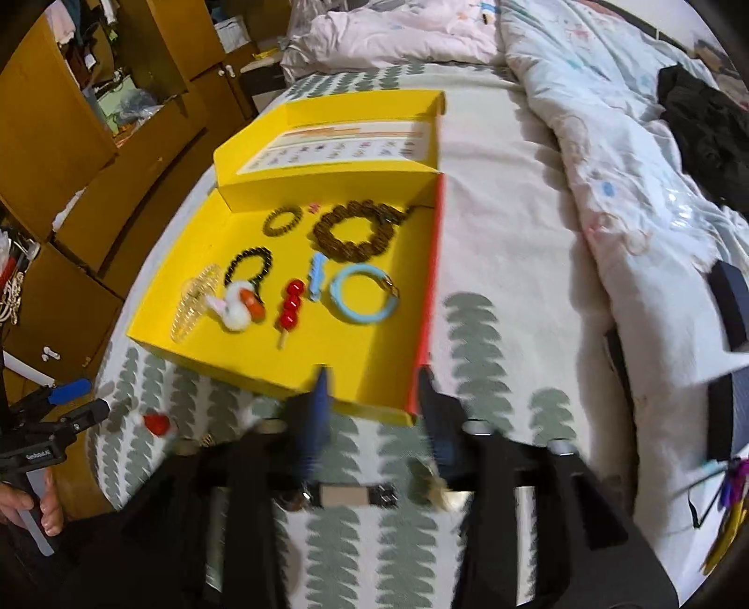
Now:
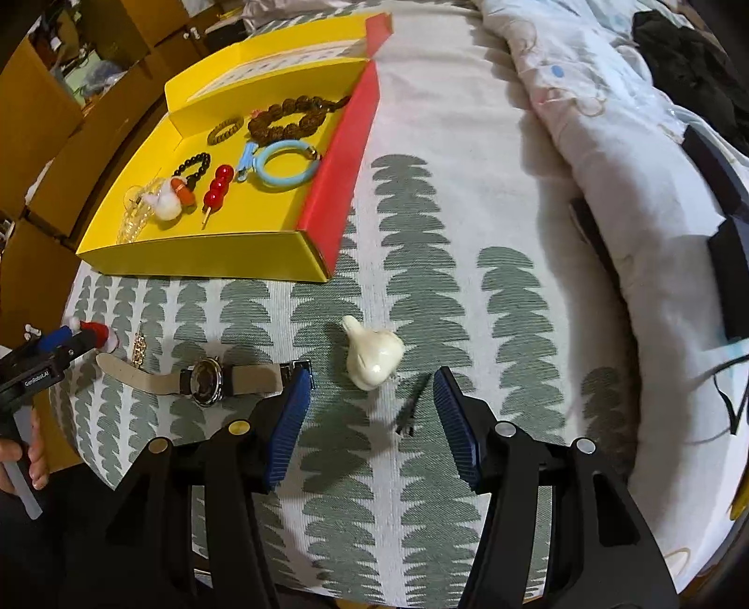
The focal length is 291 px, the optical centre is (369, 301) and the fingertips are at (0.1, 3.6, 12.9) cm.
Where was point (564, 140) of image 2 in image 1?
[609, 278]
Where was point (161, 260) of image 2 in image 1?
[235, 380]
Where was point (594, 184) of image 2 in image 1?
[629, 326]
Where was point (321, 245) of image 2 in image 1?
[417, 410]
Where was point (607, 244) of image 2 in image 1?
[630, 378]
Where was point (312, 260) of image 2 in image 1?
[407, 420]
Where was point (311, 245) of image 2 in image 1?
[412, 416]
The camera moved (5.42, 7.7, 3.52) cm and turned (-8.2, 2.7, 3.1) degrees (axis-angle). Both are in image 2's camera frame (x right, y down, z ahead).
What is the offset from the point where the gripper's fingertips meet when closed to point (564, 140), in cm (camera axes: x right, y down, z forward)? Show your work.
In image 1: (609, 278)
Lens distortion: too large to triangulate
Estimated depth: about 19.1 cm
Right of the camera: about 17.9 cm
Down from the camera: about -14.7 cm
From the fingertips = (right, down, depth) - fingertips = (17.9, -14.7, 19.1) - (0.1, 3.6, 12.9) = (17.8, -18.3, 6.2) cm
Between the fingers? no
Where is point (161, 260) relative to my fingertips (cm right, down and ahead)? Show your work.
In image 1: (235, 380)
Lens distortion: too large to triangulate
Estimated depth: about 19.2 cm
Right of the camera: about -17.1 cm
Down from the camera: about -3.3 cm
From the fingertips = (right, down, depth) - fingertips = (-17.1, -3.3, 19.2) - (0.1, 3.6, 12.9) = (-17.2, -6.9, 6.3) cm
Between the fingers? no
